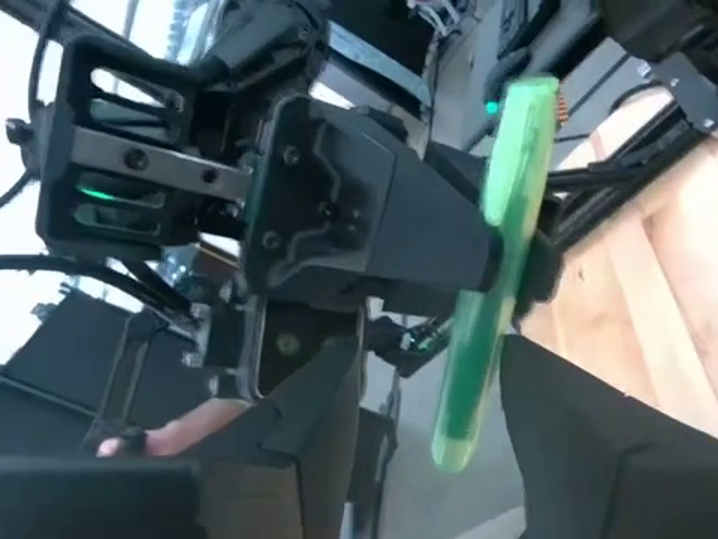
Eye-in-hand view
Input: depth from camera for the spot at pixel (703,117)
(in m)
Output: Around 0.47 m.
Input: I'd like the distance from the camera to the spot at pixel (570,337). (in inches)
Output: Around 21 in.
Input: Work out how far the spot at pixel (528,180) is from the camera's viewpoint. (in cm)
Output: Around 9 cm.
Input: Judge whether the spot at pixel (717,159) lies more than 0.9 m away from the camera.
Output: No.
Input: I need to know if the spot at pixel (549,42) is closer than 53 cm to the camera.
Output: No.
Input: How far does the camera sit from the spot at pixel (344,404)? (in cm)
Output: Around 8 cm.
